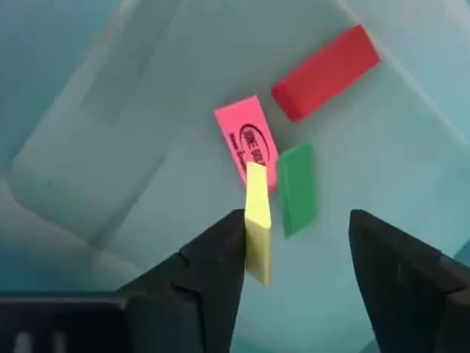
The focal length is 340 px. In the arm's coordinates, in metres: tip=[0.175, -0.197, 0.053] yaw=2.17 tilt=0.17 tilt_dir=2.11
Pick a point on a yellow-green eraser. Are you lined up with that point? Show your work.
Yellow-green eraser: pixel (263, 229)
Spot straight below the gripper: (273, 165)
Gap right in the image ≈ -0.015 m
Gap up in the image ≈ 0.007 m (measured in the arm's xy plane; from this camera angle, the point appears below the landing spot)
Image right, in the arm's axes = (cos(yaw), sin(yaw)) = (cos(2.17), sin(2.17)) = (-0.564, 0.826)
Image up, in the arm's axes = (-sin(yaw), cos(yaw)) = (-0.826, -0.564)
Move = gap right × image right + gap up × image up = -0.015 × (-0.564, 0.826) + 0.007 × (-0.826, -0.564) = (0.003, -0.016) m
New position = tip + move = (0.175, -0.197) + (0.003, -0.016) = (0.178, -0.213) m
Length of the move = √(0.003² + (-0.016)²) = 0.016 m
Lined up (within 0.02 m)? 0.016 < 0.02, so yes
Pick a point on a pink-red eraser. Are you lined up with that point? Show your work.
Pink-red eraser: pixel (346, 59)
Spot straight below the gripper: (273, 165)
Gap right in the image ≈ 0.034 m
Gap up in the image ≈ 0.050 m
Image right, in the arm's axes = (cos(yaw), sin(yaw)) = (cos(2.17), sin(2.17)) = (-0.564, 0.826)
Image up, in the arm's axes = (-sin(yaw), cos(yaw)) = (-0.826, -0.564)
Move = gap right × image right + gap up × image up = 0.034 × (-0.564, 0.826) + 0.050 × (-0.826, -0.564) = (-0.060, 0.000) m
New position = tip + move = (0.175, -0.197) + (-0.060, 0.000) = (0.115, -0.197) m
Length of the move = √((-0.060)² + 0.000²) = 0.060 m
Lined up (within 0.02 m)? 0.060 ≥ 0.02, so no
